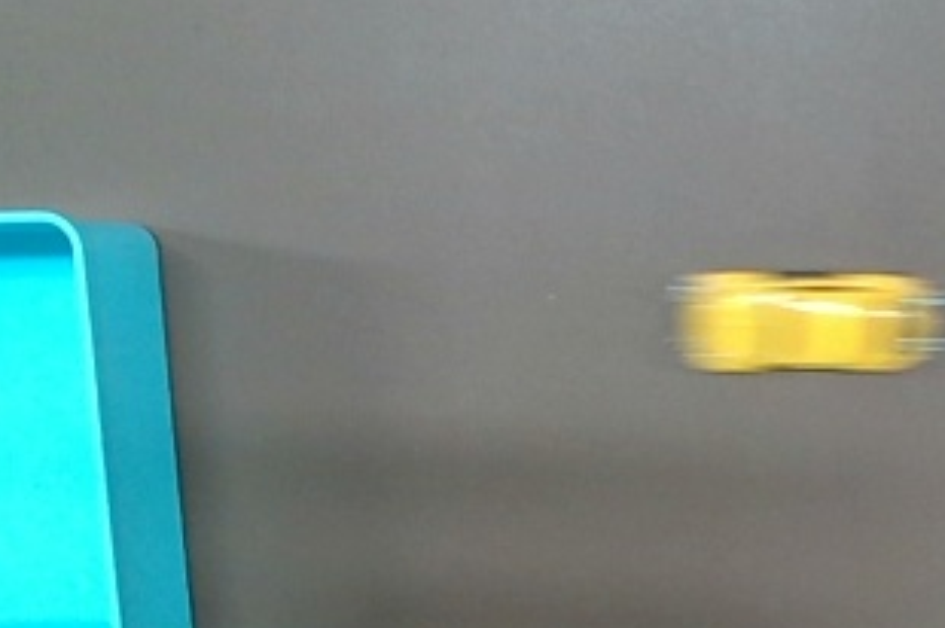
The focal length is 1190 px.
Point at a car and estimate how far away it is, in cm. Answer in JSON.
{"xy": [815, 327], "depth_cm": 56.1}
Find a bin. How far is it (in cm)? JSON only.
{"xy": [138, 531], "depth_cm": 51.5}
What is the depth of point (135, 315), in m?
0.53
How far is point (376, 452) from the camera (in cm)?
58.2
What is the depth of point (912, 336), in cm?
57.0
